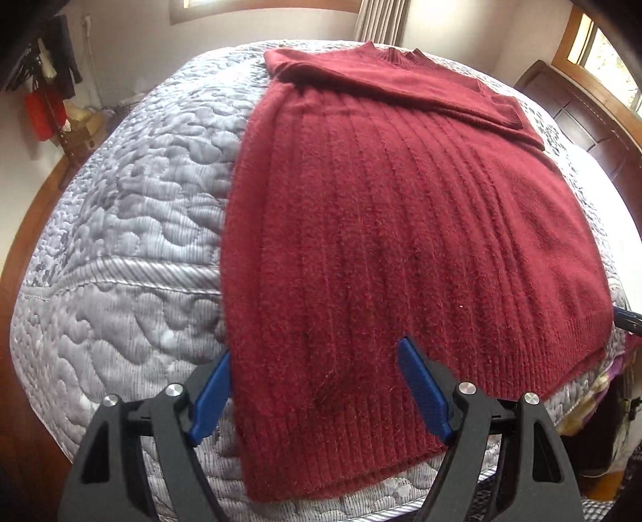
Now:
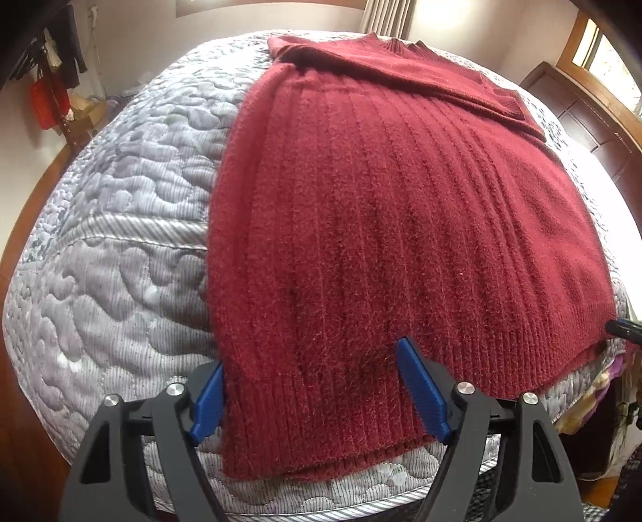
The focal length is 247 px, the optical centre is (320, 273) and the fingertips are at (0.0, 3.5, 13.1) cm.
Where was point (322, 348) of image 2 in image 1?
[334, 383]
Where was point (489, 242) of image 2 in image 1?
[488, 270]
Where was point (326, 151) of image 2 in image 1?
[330, 186]
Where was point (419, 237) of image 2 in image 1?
[422, 273]
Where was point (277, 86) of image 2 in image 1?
[278, 112]
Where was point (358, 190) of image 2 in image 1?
[363, 229]
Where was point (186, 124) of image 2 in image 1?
[188, 158]
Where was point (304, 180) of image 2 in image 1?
[311, 220]
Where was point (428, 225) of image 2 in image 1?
[430, 260]
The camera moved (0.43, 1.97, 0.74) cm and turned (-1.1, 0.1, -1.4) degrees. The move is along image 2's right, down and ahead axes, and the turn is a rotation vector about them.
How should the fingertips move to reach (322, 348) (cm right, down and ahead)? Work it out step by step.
Match in image 1: (334, 383)
Lens distortion: too large to triangulate
Depth ≈ 11.0 cm
Right of the camera ≈ 0.1 cm
Down from the camera ≈ 3.5 cm
From the fingertips = (right, down, depth) - fingertips = (0.1, 3.5, 11.0) - (0.0, 3.5, 13.1) = (0.1, 0.0, -2.1) cm
If I closed now, would that point be between the fingertips? yes
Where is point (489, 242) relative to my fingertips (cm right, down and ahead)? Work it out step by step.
Match in image 1: (488, 270)
Lens distortion: too large to triangulate
Depth ≈ 14.2 cm
Right of the camera ≈ 11.8 cm
Down from the camera ≈ -2.2 cm
From the fingertips = (right, down, depth) - fingertips = (11.8, -2.2, 14.2) - (0.0, 3.5, 13.1) = (11.8, -5.7, 1.1) cm
If I closed now, would that point be between the fingertips? no
